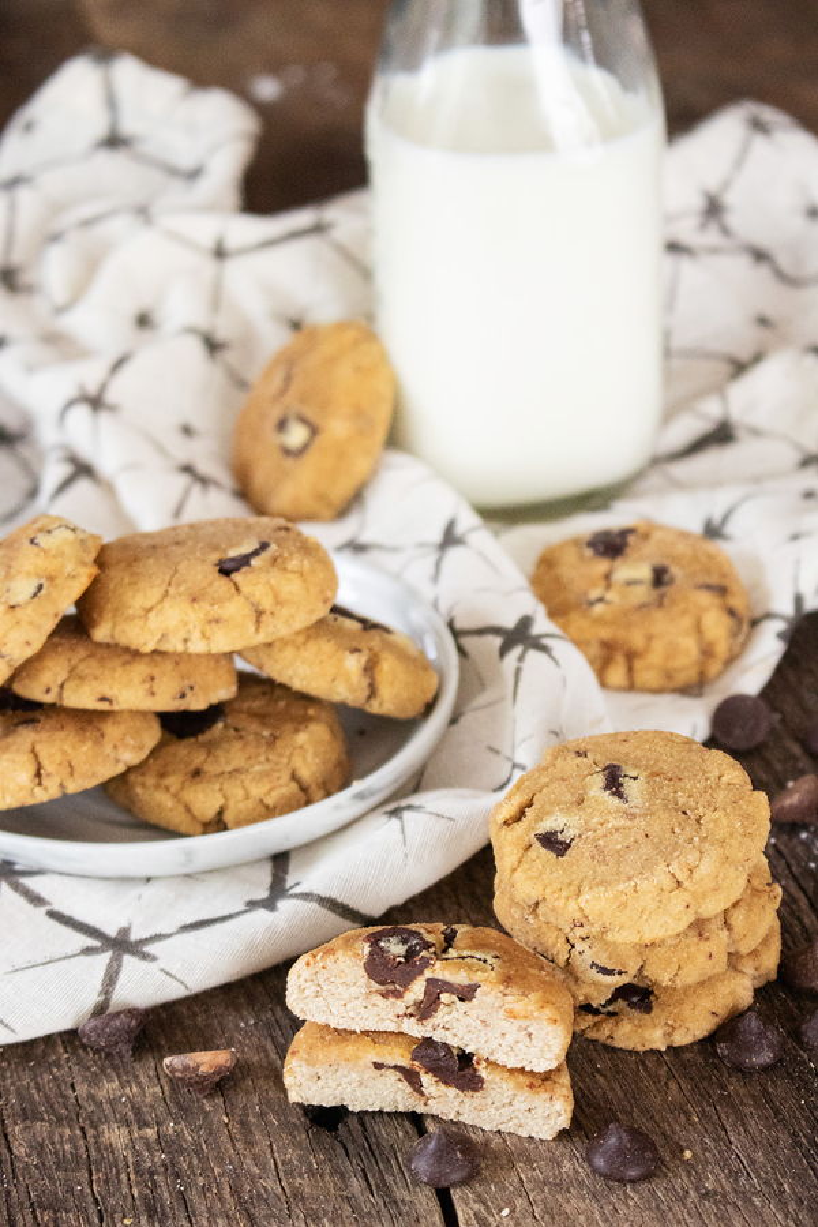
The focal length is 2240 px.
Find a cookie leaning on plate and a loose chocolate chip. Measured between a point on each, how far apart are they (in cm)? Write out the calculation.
Cookie leaning on plate: at (209, 585), depth ≈ 44.9 cm
Loose chocolate chip: at (622, 1154), depth ≈ 39.9 cm
Offset across the image ≈ 12.8 cm
Depth offset = 44.9 - 39.9 = 5.0 cm
Total distance = √(offset across the image² + depth offset²) = √(12.8² + 5.0²) = 13.7 cm
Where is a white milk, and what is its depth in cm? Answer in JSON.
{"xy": [518, 271], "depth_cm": 56.1}
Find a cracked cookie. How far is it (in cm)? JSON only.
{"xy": [439, 990], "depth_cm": 40.3}
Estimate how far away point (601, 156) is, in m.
0.549
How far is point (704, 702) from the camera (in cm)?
52.3
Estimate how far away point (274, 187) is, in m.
0.771
